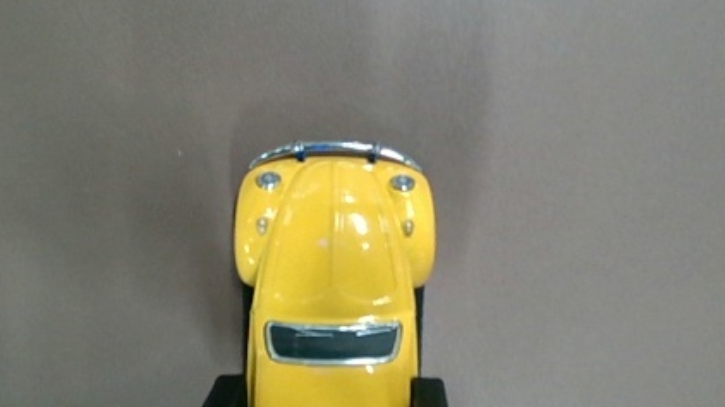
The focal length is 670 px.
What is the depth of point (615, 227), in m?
0.179
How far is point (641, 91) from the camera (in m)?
0.174
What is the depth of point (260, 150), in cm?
16.8
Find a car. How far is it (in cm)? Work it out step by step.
Pixel: (335, 232)
Edge pixels: (246, 357), (418, 357)
Apparent size = 418 - 246 = 172 px
Physical size ≈ 3.7 cm
Depth = focal length · physical size / apparent size = 670 · 3.7 / 172 = 14.4 cm
